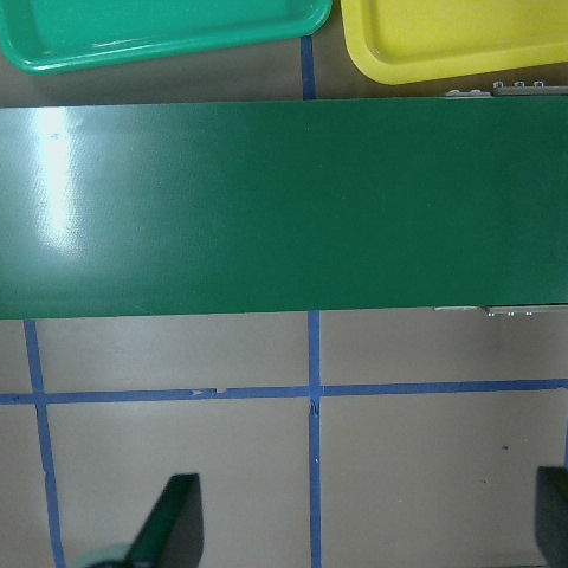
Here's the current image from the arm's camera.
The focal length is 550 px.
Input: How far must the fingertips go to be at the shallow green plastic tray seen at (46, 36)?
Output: 43.1 cm
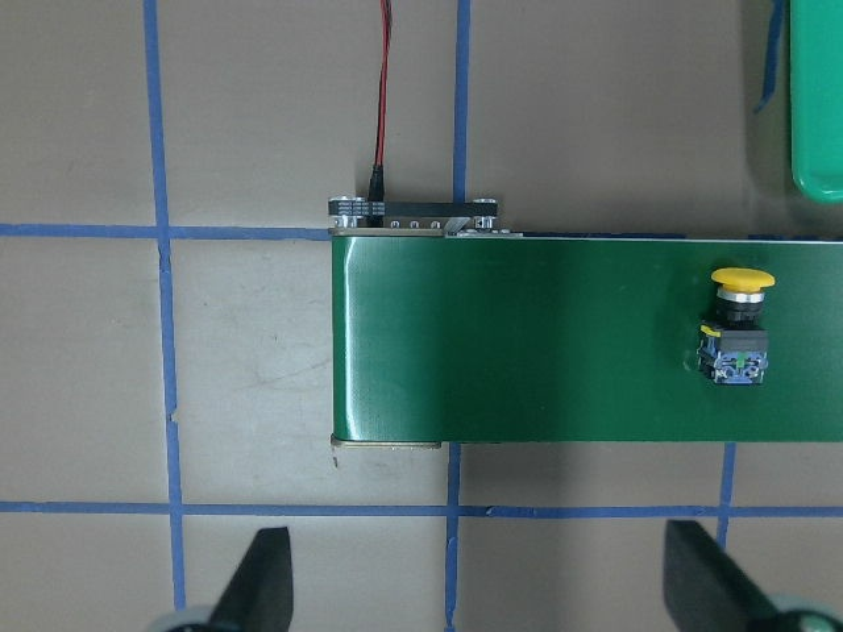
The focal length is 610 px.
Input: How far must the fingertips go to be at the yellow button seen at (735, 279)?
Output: 34.3 cm
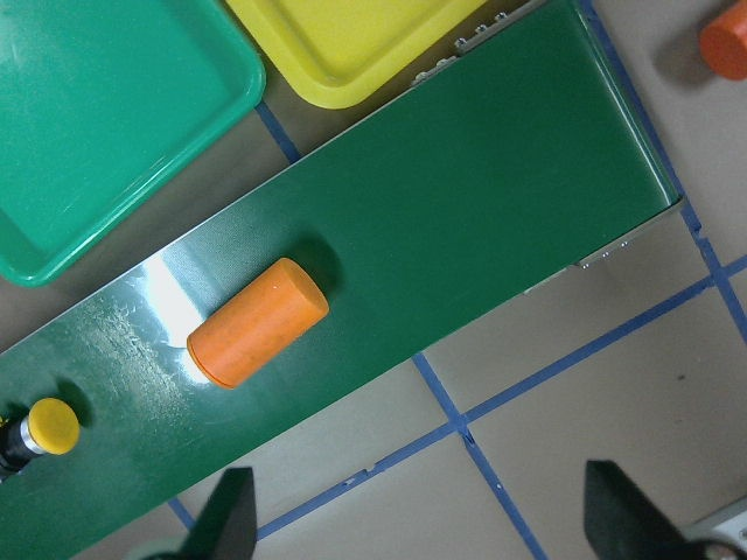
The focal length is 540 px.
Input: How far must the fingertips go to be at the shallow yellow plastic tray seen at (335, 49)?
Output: 32.7 cm
